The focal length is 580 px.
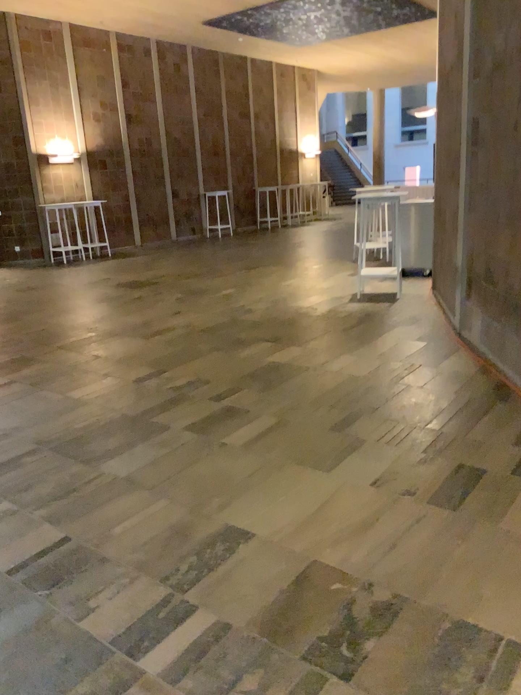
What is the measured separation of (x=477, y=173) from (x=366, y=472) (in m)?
2.77

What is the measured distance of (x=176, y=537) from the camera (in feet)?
8.12

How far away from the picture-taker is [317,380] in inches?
169

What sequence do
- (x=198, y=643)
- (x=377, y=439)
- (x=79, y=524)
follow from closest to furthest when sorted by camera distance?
(x=198, y=643) < (x=79, y=524) < (x=377, y=439)

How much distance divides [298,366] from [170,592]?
2640mm

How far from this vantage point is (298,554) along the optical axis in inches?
91.7

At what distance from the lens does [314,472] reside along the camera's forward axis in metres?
2.98

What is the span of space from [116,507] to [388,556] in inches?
49.9

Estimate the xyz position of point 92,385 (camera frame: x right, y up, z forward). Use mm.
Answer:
(-1271, -347, 4387)

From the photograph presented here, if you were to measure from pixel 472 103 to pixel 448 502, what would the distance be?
317 cm

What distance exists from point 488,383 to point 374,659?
2661mm

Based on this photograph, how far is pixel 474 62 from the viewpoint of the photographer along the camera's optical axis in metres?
4.24

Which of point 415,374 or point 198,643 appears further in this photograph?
point 415,374

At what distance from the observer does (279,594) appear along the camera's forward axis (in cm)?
210

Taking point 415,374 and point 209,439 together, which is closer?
point 209,439

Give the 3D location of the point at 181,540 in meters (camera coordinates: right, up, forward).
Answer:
(-0.33, -0.85, 2.45)

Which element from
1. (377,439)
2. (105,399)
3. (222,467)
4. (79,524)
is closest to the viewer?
(79,524)

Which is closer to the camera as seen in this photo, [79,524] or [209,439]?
[79,524]

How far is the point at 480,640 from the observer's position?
6.07 ft

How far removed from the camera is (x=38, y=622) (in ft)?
6.64

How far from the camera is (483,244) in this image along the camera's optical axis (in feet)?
15.0

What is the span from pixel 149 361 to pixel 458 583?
330cm

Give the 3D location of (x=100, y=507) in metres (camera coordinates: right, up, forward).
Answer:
(-0.75, -0.79, 2.73)
